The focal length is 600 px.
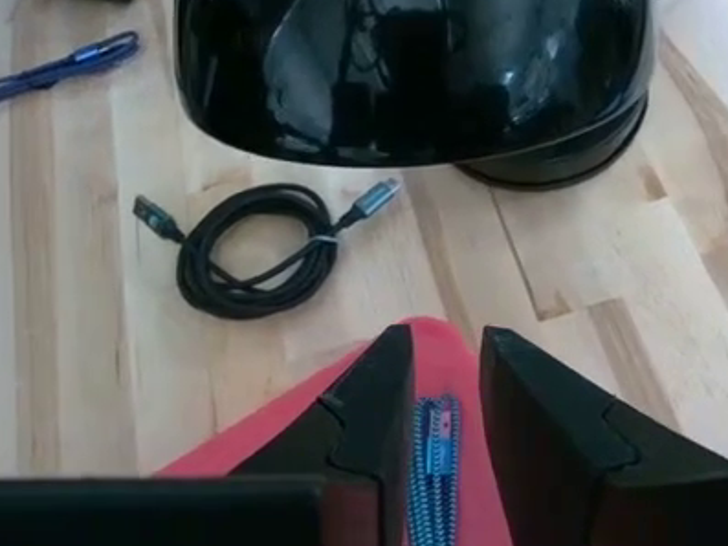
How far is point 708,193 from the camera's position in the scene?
0.301m

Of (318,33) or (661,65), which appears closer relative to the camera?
(318,33)

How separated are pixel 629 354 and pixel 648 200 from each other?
3.35 inches

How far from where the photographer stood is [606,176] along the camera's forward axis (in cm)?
31.8

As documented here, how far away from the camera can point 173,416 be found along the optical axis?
1.084ft

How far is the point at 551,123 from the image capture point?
0.427 feet

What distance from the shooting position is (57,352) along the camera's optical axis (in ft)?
1.188

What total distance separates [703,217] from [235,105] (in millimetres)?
260

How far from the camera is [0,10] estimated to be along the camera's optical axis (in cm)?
49.1

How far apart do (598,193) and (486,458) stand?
152 mm

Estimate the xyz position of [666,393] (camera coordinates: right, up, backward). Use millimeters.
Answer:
(143, -57, -274)

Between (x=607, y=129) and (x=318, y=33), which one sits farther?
(x=607, y=129)

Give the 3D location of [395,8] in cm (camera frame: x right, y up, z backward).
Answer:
(0.7, 5.7, -12.6)

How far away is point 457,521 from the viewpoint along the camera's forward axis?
0.899 ft

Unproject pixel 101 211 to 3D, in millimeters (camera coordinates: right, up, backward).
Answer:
(-167, 40, -392)

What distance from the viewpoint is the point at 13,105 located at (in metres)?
0.446

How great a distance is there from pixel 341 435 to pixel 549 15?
0.340 feet

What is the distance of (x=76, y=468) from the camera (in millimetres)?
333

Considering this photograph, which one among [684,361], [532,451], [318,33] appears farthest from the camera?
[684,361]

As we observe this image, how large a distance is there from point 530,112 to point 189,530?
0.380ft

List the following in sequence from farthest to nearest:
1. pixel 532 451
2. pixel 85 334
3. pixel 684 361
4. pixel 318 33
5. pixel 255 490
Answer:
pixel 85 334
pixel 684 361
pixel 318 33
pixel 532 451
pixel 255 490
